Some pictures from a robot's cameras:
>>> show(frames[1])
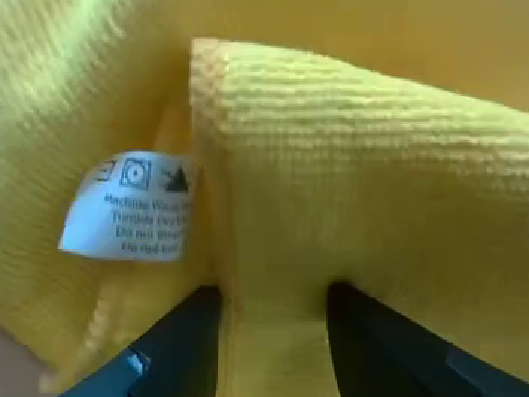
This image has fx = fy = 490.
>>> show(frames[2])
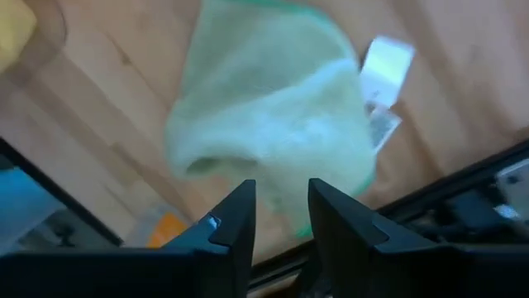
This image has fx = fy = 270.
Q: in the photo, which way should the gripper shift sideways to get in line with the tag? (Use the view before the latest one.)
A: left
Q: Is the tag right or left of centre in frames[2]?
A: right
